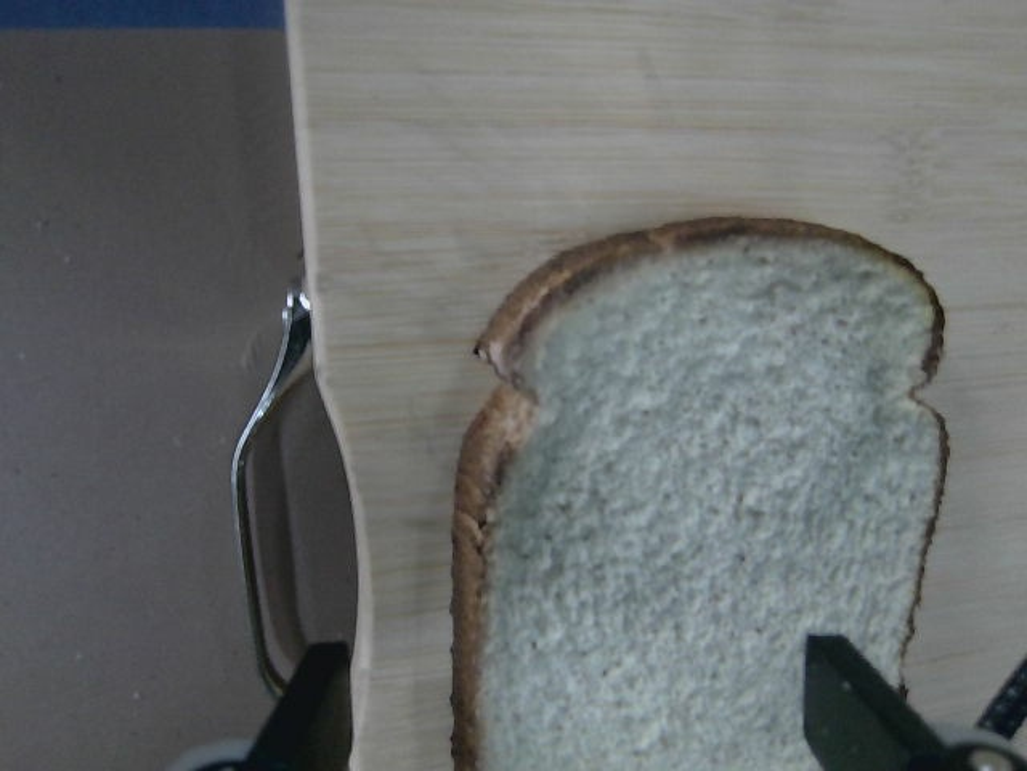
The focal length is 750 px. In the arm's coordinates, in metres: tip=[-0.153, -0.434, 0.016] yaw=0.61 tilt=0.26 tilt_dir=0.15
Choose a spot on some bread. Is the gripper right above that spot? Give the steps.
Bread: pixel (700, 474)
Going straight down, the gripper lands at: (571, 654)
Gap right in the image ≈ 0.025 m
Gap up in the image ≈ 0.041 m
Image right, in the arm's axes = (cos(yaw), sin(yaw)) = (cos(0.61), sin(0.61)) = (0.820, 0.573)
Image up, in the arm's axes = (-sin(yaw), cos(yaw)) = (-0.573, 0.820)
Move = gap right × image right + gap up × image up = 0.025 × (0.820, 0.573) + 0.041 × (-0.573, 0.820) = (-0.003, 0.048) m
New position = tip + move = (-0.153, -0.434) + (-0.003, 0.048) = (-0.156, -0.386) m
Distance to move = √((-0.003)² + 0.048²) = 0.048 m
Lined up (within 0.02 m)? 0.048 ≥ 0.02, so no
